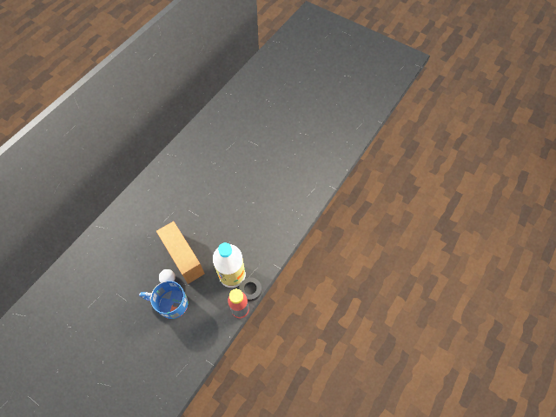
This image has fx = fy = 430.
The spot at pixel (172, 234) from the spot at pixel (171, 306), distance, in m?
0.176 m
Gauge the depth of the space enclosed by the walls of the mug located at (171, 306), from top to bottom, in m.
0.067 m
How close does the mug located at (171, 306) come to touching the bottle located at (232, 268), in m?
0.089 m
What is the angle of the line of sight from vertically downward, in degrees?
27 degrees
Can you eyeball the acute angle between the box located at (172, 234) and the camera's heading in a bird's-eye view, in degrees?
35 degrees
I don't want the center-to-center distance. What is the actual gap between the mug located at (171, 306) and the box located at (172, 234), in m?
0.022 m
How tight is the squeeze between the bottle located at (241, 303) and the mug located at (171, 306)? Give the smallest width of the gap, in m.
0.107 m
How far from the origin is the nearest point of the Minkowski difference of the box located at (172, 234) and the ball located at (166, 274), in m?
0.015 m
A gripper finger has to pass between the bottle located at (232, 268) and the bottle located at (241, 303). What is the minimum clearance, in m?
0.037 m
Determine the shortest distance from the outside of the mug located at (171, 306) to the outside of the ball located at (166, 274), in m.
0.009 m
